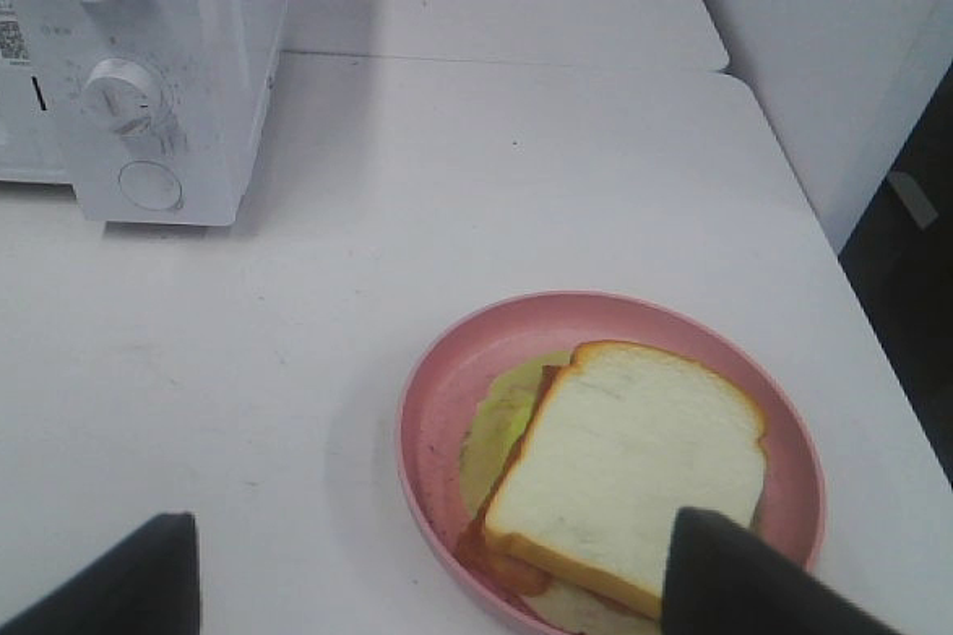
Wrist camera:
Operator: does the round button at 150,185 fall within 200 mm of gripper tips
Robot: Nope
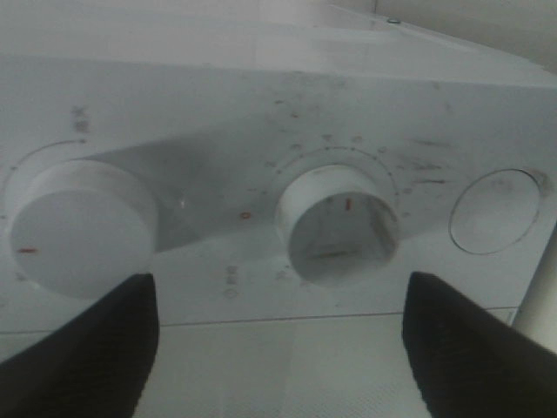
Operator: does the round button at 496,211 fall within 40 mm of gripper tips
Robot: Nope
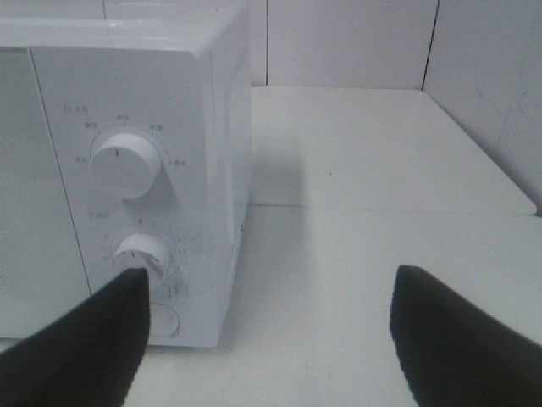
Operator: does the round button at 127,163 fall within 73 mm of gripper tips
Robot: Nope
